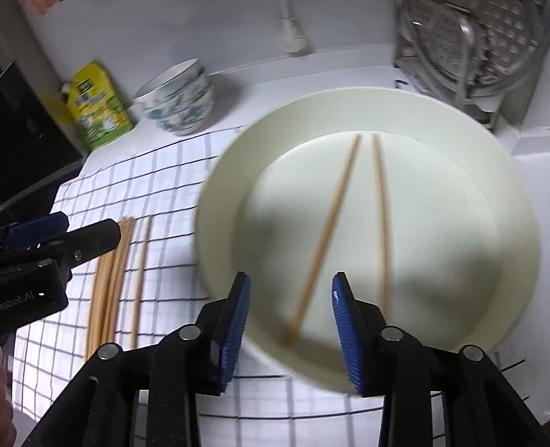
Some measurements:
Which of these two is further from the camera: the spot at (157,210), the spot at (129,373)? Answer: The farther one is the spot at (157,210).
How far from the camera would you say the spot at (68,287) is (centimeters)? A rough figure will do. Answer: Maybe 32 centimeters.
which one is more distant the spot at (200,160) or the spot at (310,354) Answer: The spot at (200,160) is the farther one.
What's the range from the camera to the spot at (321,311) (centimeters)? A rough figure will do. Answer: I'd estimate 21 centimeters.
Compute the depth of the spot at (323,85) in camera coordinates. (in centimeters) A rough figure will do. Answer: About 43 centimeters.
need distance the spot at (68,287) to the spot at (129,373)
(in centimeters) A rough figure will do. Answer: Just about 38 centimeters.
